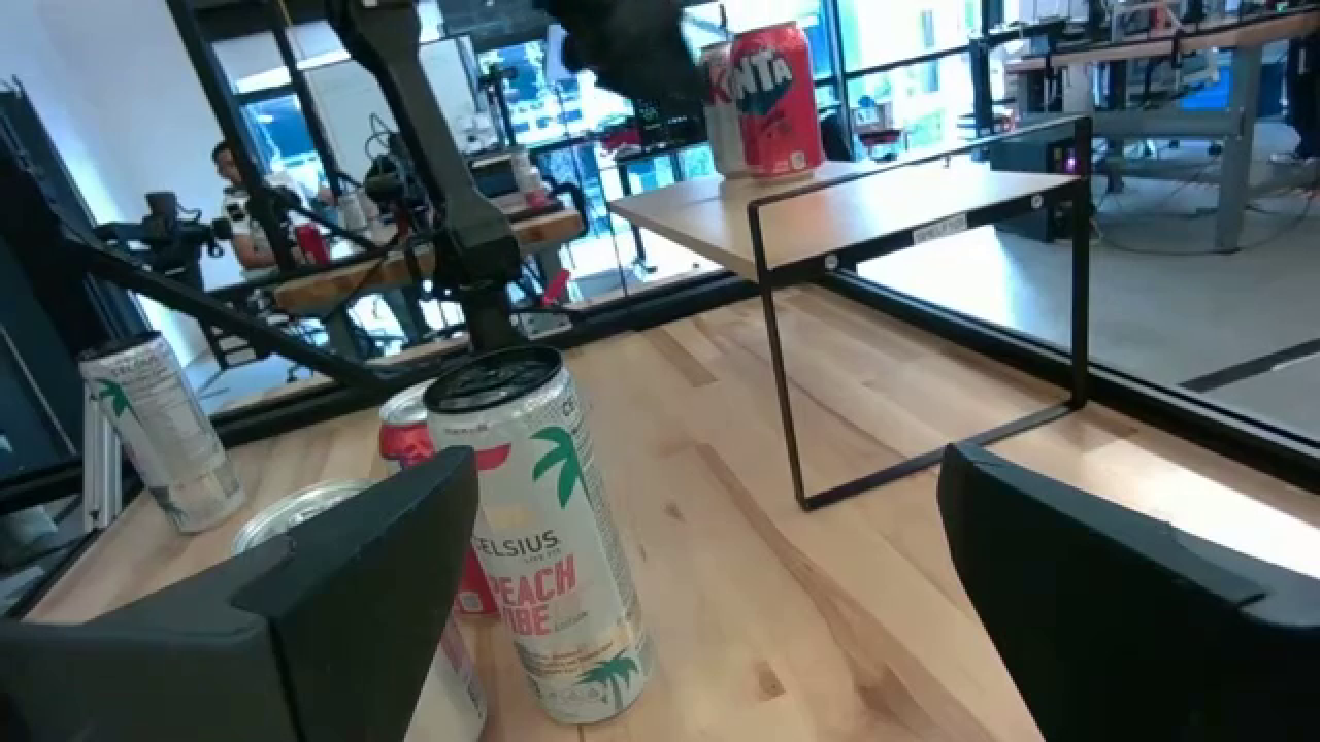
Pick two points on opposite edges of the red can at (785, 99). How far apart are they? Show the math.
Actual size ≈ 6.0 cm
Edge pixels: (739, 106), (813, 96)
Size in pixels = sqrt((813 - 739)^2 + (106 - 96)^2) = 75 px
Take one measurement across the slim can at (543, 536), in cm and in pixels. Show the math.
Actual size ≈ 5.3 cm
Edge pixels: (481, 562), (609, 511)
Size in pixels = sqrt((609 - 481)^2 + (562 - 511)^2) = 138 px
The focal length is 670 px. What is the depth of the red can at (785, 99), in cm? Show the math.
Distance from the camera = focal length * actual size / size in pixels = 670 * 6.0 / 75 = 53.6 cm
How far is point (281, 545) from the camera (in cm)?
6.9
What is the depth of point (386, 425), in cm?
32.5
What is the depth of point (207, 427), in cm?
56.5
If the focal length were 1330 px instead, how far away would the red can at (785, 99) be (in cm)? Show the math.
Distance from the camera = focal length * actual size / size in pixels = 1330 * 6.0 / 75 = 106.4 cm
